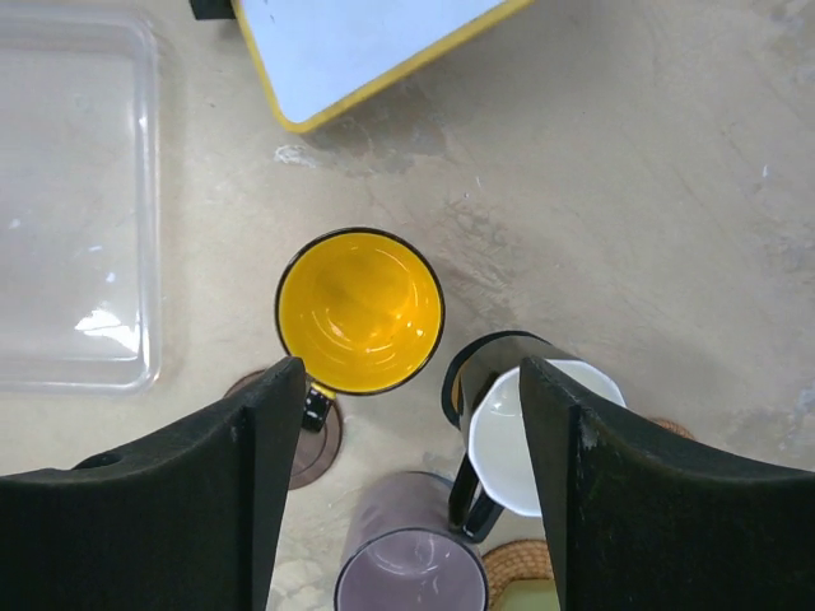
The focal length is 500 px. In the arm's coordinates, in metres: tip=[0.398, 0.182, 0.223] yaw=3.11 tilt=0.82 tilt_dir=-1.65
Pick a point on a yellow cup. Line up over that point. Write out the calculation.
Yellow cup: at (361, 299)
Spot straight below the gripper: (401, 314)
Error right in the picture ≈ -0.027 m
Error up in the picture ≈ 0.010 m
Picture right, in the arm's axes = (cos(yaw), sin(yaw)) = (cos(3.11), sin(3.11)) = (-1.000, 0.032)
Picture up, in the arm's axes = (-sin(yaw), cos(yaw)) = (-0.032, -1.000)
Move = error right · picture right + error up · picture up = -0.027 · (-1.000, 0.032) + 0.010 · (-0.032, -1.000) = (0.027, -0.011) m
Target = tip + move = (0.398, 0.182) + (0.027, -0.011) = (0.425, 0.171) m
Length of the move = √(0.027² + (-0.011)²) = 0.029 m
Lined up before moving (within 0.02 m)? 0.029 ≥ 0.02, so no
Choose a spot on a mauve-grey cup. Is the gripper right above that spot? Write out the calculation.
Mauve-grey cup: at (405, 563)
Spot straight below the gripper: (401, 314)
Error right in the picture ≈ 0.001 m
Error up in the picture ≈ -0.184 m
Picture right, in the arm's axes = (cos(yaw), sin(yaw)) = (cos(3.11), sin(3.11)) = (-1.000, 0.032)
Picture up, in the arm's axes = (-sin(yaw), cos(yaw)) = (-0.032, -1.000)
Move = error right · picture right + error up · picture up = 0.001 · (-1.000, 0.032) + (-0.184) · (-0.032, -1.000) = (0.005, 0.184) m
Target = tip + move = (0.398, 0.182) + (0.005, 0.184) = (0.403, 0.366) m
Length of the move = √(0.005² + 0.184²) = 0.184 m
Lined up (within 0.02 m)? 0.184 ≥ 0.02, so no
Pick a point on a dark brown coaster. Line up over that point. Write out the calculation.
Dark brown coaster: at (318, 448)
Spot straight below the gripper: (401, 314)
Error right in the picture ≈ -0.060 m
Error up in the picture ≈ -0.097 m
Picture right, in the arm's axes = (cos(yaw), sin(yaw)) = (cos(3.11), sin(3.11)) = (-1.000, 0.032)
Picture up, in the arm's axes = (-sin(yaw), cos(yaw)) = (-0.032, -1.000)
Move = error right · picture right + error up · picture up = -0.060 · (-1.000, 0.032) + (-0.097) · (-0.032, -1.000) = (0.063, 0.095) m
Target = tip + move = (0.398, 0.182) + (0.063, 0.095) = (0.461, 0.277) m
Length of the move = √(0.063² + 0.095²) = 0.114 m
Lined up before moving (within 0.02 m)? 0.114 ≥ 0.02, so no
